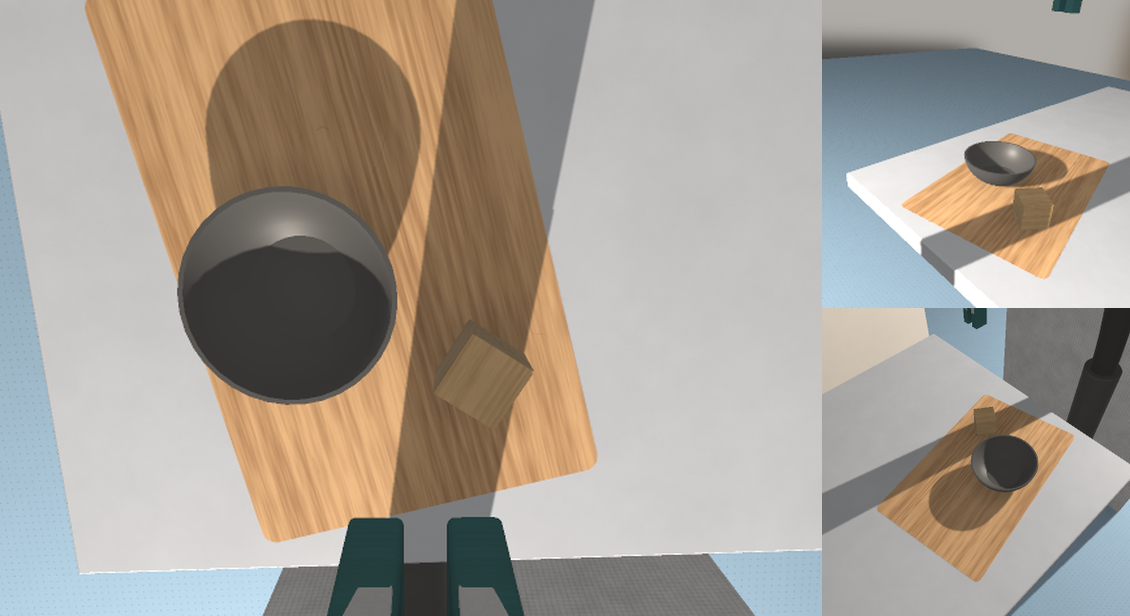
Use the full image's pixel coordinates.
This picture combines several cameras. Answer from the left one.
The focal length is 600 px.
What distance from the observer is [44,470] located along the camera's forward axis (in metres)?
1.128

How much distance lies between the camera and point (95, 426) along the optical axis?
0.403 meters

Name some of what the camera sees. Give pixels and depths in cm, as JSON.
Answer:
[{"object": "bowl", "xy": [287, 295], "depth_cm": 37.6}, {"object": "cube", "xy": [483, 374], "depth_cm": 34.0}]

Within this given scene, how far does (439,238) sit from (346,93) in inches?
4.06

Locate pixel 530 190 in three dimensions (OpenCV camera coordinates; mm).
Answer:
(73, -72, 361)

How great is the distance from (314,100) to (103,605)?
1204mm

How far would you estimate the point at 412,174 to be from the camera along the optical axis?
1.192 ft

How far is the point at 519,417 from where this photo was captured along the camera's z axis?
38.7cm

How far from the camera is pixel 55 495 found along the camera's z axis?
1136mm

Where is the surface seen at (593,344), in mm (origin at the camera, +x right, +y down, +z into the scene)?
(116, 23, 377)

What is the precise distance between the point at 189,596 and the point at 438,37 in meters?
1.169

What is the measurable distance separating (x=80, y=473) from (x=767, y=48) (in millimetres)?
510

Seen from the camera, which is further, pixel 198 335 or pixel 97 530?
pixel 97 530

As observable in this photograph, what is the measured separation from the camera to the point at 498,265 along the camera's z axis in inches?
14.58

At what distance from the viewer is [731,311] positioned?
36.8cm

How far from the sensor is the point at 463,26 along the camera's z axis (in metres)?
0.347

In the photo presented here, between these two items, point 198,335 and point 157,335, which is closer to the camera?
point 198,335

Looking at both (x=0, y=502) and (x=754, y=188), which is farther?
(x=0, y=502)
